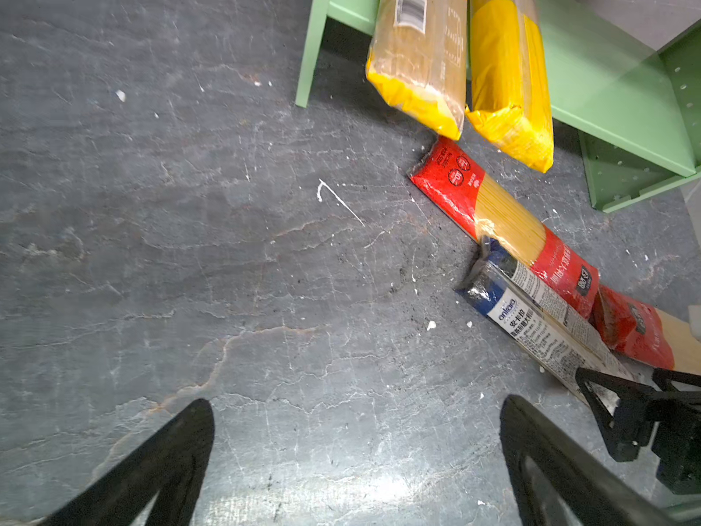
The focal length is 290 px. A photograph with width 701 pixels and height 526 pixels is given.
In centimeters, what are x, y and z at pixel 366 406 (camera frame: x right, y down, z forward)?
(1.6, 12.8, 28.6)

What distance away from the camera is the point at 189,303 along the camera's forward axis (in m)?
0.26

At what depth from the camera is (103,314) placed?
0.788 feet

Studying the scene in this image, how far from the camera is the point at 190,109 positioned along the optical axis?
0.982ft

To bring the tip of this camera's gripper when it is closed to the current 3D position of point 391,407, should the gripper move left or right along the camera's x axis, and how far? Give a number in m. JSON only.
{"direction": "right", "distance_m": 0.038}

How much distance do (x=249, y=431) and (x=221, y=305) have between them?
0.10m

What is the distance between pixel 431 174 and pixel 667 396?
279 mm

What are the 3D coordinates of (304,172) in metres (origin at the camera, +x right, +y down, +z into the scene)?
(-0.050, -0.095, 0.323)

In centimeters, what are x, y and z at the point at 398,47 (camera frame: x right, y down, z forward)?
(3.3, -13.8, 19.4)

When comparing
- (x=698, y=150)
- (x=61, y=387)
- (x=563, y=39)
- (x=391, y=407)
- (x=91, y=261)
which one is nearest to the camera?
(x=61, y=387)

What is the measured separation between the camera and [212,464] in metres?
0.24

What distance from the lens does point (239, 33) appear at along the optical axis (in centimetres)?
33.8

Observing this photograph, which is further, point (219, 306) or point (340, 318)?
point (340, 318)

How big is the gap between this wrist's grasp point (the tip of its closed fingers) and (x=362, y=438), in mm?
210

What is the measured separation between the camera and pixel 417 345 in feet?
1.04

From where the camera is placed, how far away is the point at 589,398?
302mm

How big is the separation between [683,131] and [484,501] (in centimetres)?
49.8

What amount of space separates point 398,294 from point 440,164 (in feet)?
0.52

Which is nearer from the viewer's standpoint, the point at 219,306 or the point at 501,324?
the point at 219,306

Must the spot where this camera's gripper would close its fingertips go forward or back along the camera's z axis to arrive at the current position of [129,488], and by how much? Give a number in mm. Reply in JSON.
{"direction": "back", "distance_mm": 30}

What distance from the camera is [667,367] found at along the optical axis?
0.40 m

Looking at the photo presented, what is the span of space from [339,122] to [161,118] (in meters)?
0.19

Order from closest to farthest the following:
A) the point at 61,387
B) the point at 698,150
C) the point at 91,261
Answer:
the point at 61,387, the point at 91,261, the point at 698,150

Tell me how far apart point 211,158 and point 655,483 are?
2.120ft

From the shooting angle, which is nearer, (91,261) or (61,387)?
(61,387)

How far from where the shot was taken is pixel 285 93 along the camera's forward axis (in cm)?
33.9

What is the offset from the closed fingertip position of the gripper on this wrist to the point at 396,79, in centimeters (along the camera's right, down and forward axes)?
(2.9, -16.4, 9.8)
